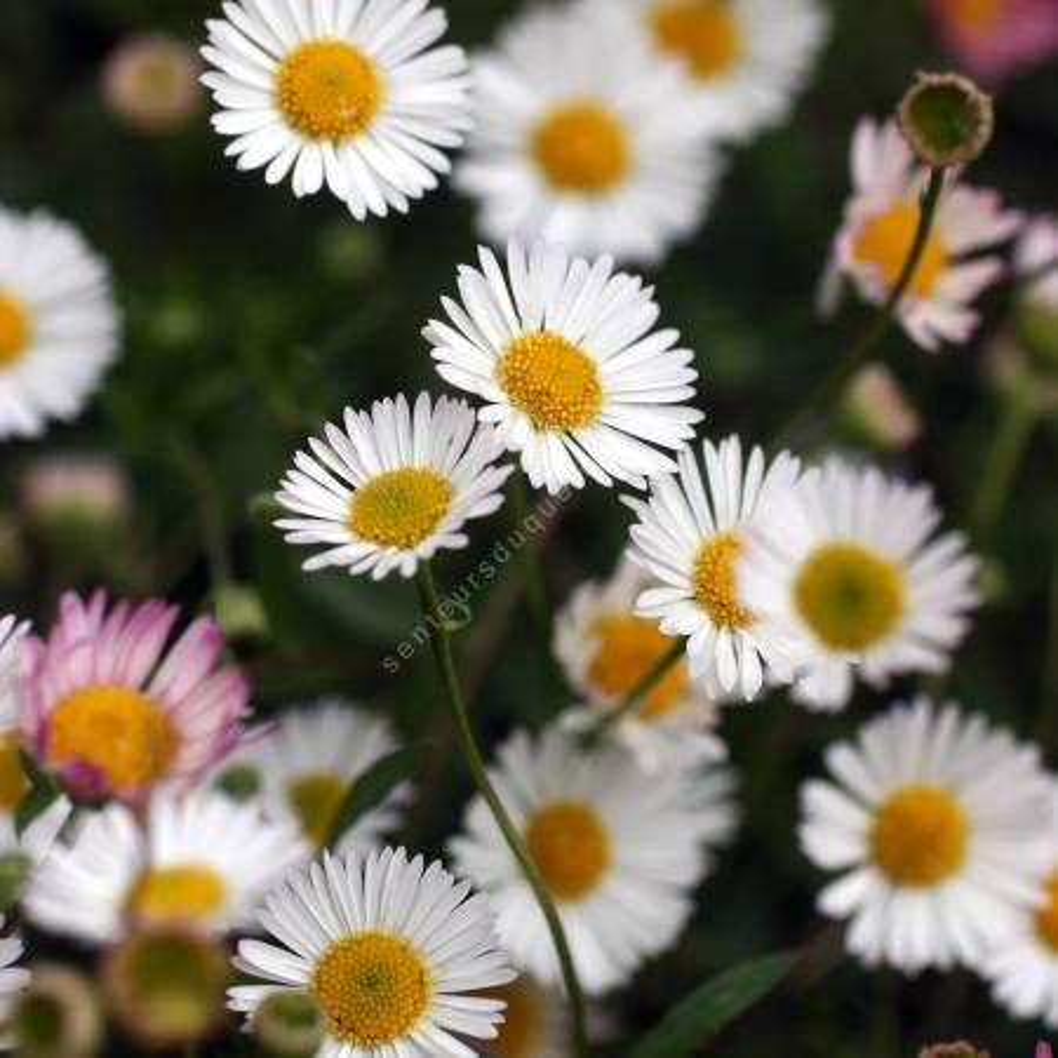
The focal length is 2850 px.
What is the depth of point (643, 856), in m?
0.221
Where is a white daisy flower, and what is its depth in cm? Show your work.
Position in the image: (163, 868)
Endpoints: (27, 894), (304, 842)
Apparent size = sqrt((304 - 27)^2 + (894 - 842)^2) = 282 px
True size ≈ 1.8 cm
Distance from the camera = focal length * true size / apparent size = 2850 * 1.8 / 282 = 18.2 cm
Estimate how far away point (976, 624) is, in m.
0.262
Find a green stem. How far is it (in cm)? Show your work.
Position in the image: (880, 320)
Endpoints: (781, 436), (943, 170)
Apparent size = sqrt((943 - 781)^2 + (436 - 170)^2) = 311 px
True size ≈ 2.4 cm
Distance from the camera = focal length * true size / apparent size = 2850 * 2.4 / 311 = 22.0 cm
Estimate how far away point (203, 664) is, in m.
0.186
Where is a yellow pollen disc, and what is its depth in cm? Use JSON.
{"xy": [114, 734], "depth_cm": 18.3}
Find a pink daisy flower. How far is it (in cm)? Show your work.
Position in the image: (894, 238)
Endpoints: (856, 128), (969, 337)
Apparent size = sqrt((969 - 856)^2 + (337 - 128)^2) = 238 px
True size ≈ 1.9 cm
Distance from the camera = focal length * true size / apparent size = 2850 * 1.9 / 238 = 22.8 cm
